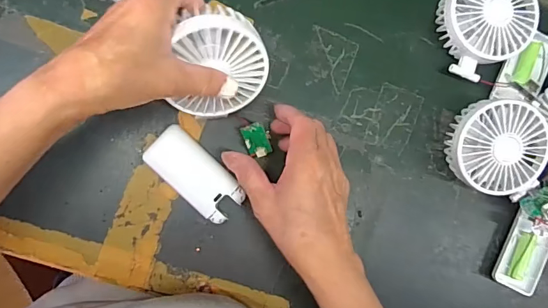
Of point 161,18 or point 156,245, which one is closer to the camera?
point 161,18

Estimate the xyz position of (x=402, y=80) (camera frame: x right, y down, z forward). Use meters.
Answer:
(0.128, -0.074, 0.419)

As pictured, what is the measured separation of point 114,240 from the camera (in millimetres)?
375

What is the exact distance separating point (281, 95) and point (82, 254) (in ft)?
0.753

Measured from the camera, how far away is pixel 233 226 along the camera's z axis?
393 millimetres

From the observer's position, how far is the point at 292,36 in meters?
0.402

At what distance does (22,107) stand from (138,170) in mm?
135

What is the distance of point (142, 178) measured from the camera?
0.379 meters

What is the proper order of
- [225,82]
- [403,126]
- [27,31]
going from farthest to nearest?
[403,126] → [27,31] → [225,82]

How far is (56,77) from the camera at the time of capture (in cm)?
25.8

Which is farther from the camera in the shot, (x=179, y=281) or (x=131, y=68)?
(x=179, y=281)

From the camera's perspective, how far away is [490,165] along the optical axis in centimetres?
38.5

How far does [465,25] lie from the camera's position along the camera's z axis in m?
0.392

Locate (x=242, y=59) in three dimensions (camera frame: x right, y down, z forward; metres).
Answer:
(-0.024, -0.072, 0.323)

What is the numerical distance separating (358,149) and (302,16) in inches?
5.51

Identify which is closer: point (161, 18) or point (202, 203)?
point (161, 18)

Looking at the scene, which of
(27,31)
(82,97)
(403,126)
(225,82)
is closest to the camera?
(82,97)

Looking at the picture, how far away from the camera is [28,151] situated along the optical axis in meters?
0.273

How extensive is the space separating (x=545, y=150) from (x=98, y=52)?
0.388 metres

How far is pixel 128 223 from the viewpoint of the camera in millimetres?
377

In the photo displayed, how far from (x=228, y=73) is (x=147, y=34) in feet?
0.226

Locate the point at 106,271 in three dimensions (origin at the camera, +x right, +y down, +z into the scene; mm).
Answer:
(-149, 104, 374)

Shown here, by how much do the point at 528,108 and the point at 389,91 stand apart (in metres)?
0.122
